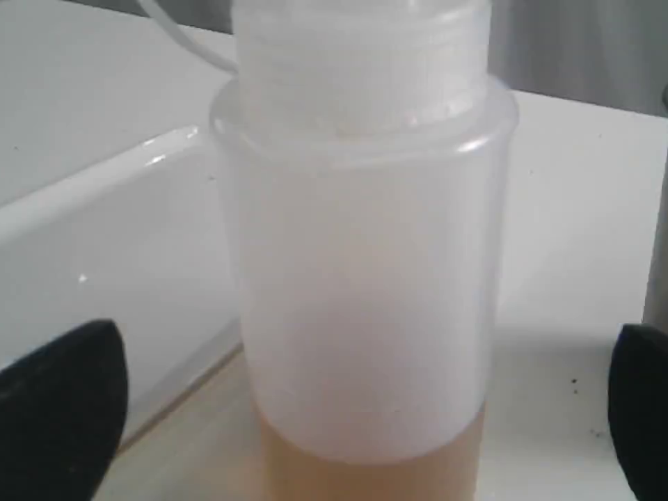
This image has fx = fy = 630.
Find the distance between the point at column 318, row 113 and the squeeze bottle at column 361, row 278. If something is missing from the image, reply can't see it. -> 35 mm
How far away does the white tray at column 56, row 264 sit from the point where this was shot? If something is missing from the image, reply can't see it. -> 346 mm
What is the distance between the camera and the point at column 410, row 34? -> 113 mm
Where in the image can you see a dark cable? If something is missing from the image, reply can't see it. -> can't see it
